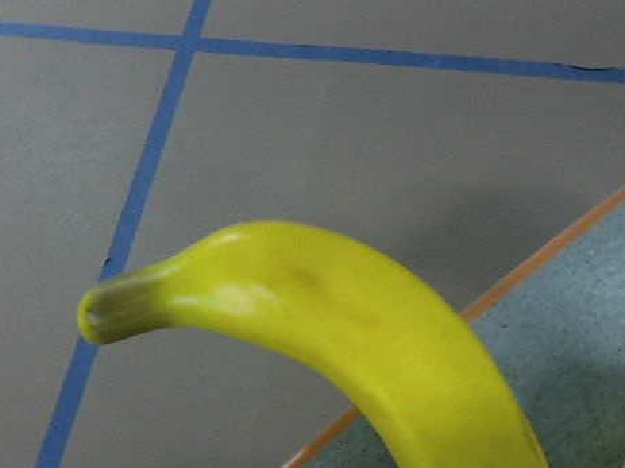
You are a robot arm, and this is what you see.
[request] i need the depth for the spot at pixel <397, 81>
[reply] ~0.331 meters
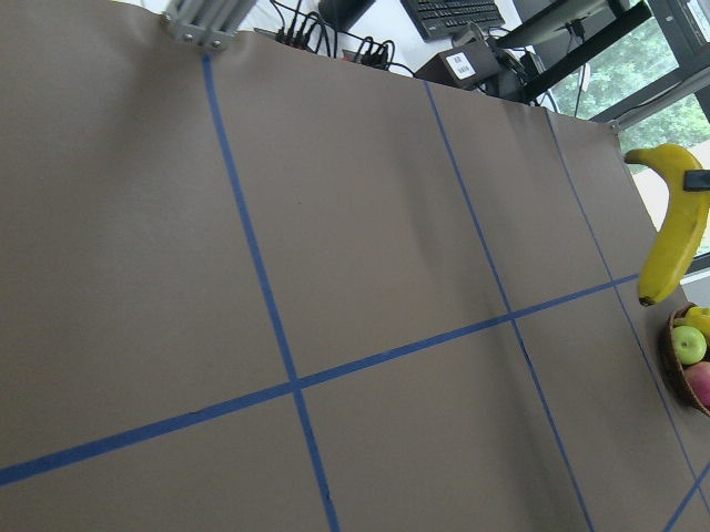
[request] i need the depth for the spot at pixel <566, 495>
[reply] ~0.679 meters
